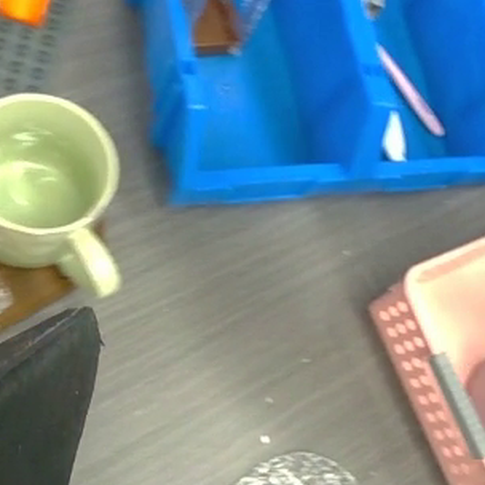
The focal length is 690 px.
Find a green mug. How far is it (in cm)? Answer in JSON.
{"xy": [32, 155], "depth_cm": 46.6}
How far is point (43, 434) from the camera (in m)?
0.118
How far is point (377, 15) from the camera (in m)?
0.702
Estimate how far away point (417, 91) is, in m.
0.678
